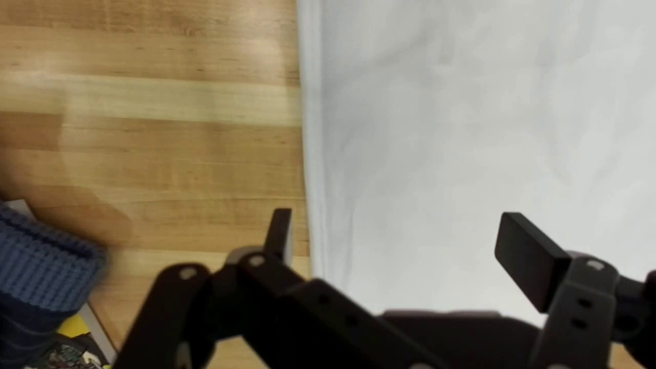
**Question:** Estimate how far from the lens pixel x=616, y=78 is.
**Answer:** That's 9.1 in.

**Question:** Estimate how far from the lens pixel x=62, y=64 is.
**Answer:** That's 9.1 in.

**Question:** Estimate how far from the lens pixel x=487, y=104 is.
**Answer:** That's 9.4 in.

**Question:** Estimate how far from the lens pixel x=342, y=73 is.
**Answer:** That's 9.1 in.

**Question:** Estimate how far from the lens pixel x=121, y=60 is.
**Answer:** That's 9.1 in.

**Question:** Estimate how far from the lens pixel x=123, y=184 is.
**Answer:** That's 10.5 in.

